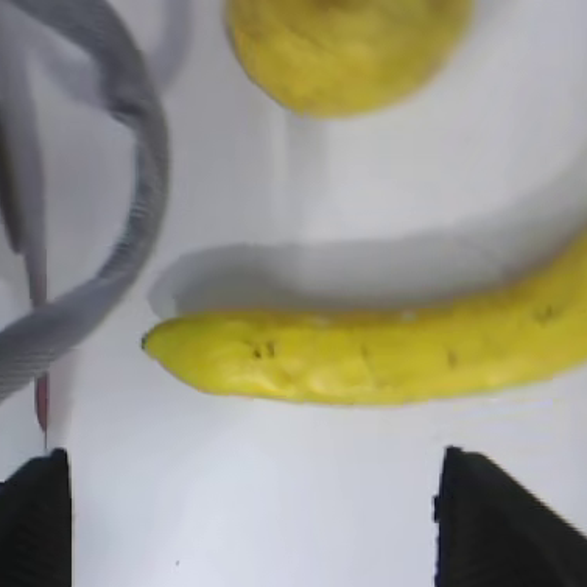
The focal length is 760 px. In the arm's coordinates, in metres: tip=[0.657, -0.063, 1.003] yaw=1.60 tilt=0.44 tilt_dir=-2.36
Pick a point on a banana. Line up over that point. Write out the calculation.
Banana: pixel (441, 337)
Spot straight below the gripper: (376, 368)
Offset right in the image ≈ 0.022 m
Offset up in the image ≈ 0.011 m
Image right, in the arm's axes = (cos(yaw), sin(yaw)) = (cos(1.60), sin(1.60)) = (-0.029, 1.000)
Image up, in the arm's axes = (-sin(yaw), cos(yaw)) = (-1.000, -0.029)
Move = offset right × image right + offset up × image up = 0.022 × (-0.029, 1.000) + 0.011 × (-1.000, -0.029) = (-0.012, 0.022) m
Target = tip + move = (0.657, -0.063) + (-0.012, 0.022) = (0.645, -0.041) m
Distance to move = √((-0.012)² + 0.022²) = 0.025 m
Lined up before moving (within 0.02 m)? 0.025 ≥ 0.02, so no
